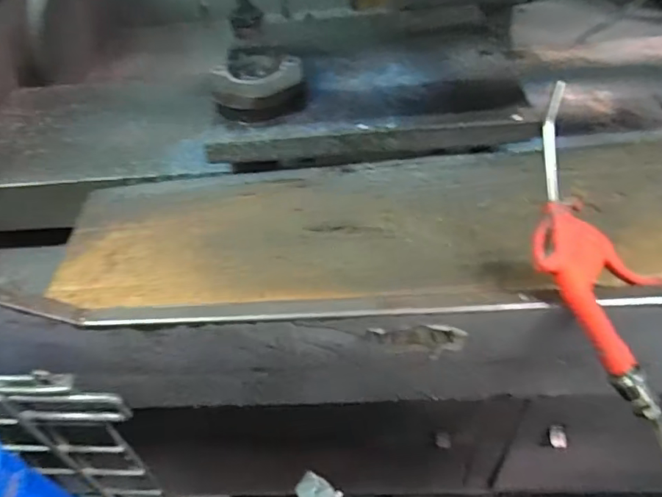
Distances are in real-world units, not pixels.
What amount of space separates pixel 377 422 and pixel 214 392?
400 millimetres

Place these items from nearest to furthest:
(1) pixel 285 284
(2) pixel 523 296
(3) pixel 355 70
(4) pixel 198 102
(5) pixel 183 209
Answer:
(2) pixel 523 296
(1) pixel 285 284
(5) pixel 183 209
(3) pixel 355 70
(4) pixel 198 102

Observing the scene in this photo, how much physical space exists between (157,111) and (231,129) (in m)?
0.20

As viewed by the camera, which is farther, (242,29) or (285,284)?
(242,29)

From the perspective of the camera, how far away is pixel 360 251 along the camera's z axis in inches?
18.31

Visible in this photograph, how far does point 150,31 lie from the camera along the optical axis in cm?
129.3

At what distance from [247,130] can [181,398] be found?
11.51 inches

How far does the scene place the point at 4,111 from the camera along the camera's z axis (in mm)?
731

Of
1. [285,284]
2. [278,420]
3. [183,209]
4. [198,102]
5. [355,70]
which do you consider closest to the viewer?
[285,284]

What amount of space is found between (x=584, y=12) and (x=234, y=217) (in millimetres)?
892

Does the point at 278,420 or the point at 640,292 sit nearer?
the point at 640,292

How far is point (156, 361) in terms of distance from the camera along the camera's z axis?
1.499ft

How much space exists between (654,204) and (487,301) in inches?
7.84

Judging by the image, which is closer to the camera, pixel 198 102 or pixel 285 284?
pixel 285 284

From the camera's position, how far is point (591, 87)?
0.66m

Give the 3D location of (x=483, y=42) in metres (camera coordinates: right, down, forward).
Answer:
(0.189, -0.258, 0.644)

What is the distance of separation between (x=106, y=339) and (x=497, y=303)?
33.2 centimetres

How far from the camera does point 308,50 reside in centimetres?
64.9

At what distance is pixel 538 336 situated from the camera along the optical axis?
42.4 cm

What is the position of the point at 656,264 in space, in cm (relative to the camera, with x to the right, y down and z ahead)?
(26.8, 1.3, 43.3)

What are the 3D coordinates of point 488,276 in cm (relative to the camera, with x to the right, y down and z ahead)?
(13.5, 2.4, 44.4)

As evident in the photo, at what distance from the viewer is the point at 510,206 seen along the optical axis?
1.609 feet

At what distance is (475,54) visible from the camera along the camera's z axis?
629 millimetres
